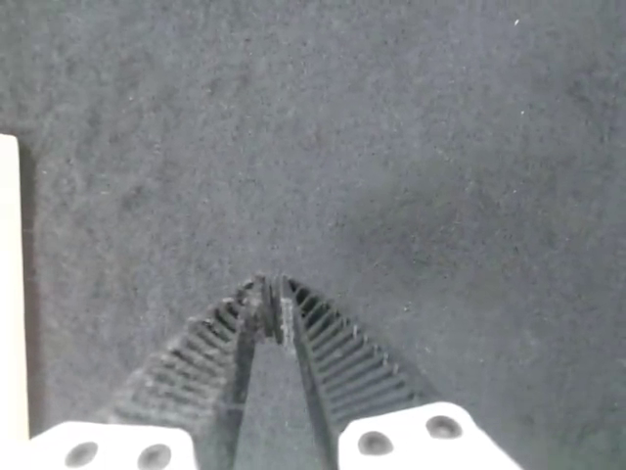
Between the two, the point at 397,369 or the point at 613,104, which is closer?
the point at 397,369

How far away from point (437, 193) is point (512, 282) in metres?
0.046

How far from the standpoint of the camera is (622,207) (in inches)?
6.80

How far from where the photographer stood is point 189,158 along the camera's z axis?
0.162 m

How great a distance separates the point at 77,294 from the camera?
0.165 m

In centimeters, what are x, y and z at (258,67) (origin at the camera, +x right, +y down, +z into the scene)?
(-1.8, -5.8, 16.0)

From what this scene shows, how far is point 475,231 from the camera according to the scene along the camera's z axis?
0.559ft

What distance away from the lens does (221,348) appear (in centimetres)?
10.3

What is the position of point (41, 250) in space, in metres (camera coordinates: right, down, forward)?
(-0.097, 0.008, 0.163)

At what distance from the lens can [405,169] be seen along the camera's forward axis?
16.7 cm

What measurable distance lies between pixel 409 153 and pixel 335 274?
53 mm

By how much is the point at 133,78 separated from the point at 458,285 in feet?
0.467

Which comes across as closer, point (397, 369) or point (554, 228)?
point (397, 369)

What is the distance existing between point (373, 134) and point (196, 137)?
0.065 m

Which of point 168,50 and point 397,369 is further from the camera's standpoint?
point 168,50

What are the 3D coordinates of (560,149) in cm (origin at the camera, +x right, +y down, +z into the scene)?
(9.6, -3.0, 16.9)

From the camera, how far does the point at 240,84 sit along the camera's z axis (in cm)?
16.0

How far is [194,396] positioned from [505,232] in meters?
0.132

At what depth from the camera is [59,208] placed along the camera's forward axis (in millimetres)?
162

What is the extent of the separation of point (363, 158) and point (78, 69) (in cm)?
10.6

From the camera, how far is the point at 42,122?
0.158 metres
